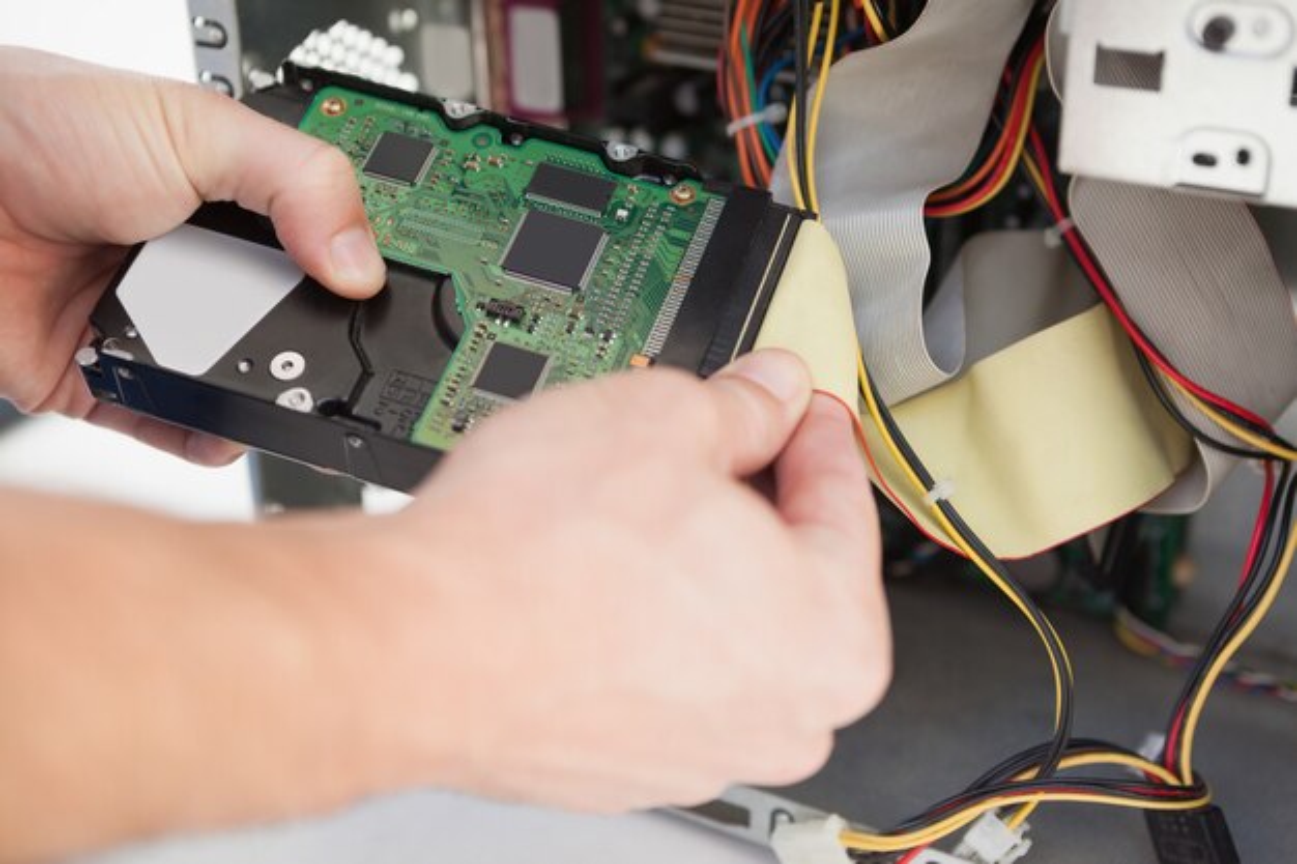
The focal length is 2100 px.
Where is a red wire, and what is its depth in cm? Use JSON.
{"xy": [1242, 579], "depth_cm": 60.0}
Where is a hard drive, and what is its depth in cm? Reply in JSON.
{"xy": [452, 291], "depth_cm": 56.2}
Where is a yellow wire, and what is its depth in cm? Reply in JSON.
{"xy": [960, 539], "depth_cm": 56.1}
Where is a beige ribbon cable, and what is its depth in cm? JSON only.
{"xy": [1003, 394], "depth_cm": 58.9}
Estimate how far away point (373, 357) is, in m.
0.553
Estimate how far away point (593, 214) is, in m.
0.570
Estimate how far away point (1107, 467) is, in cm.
58.7
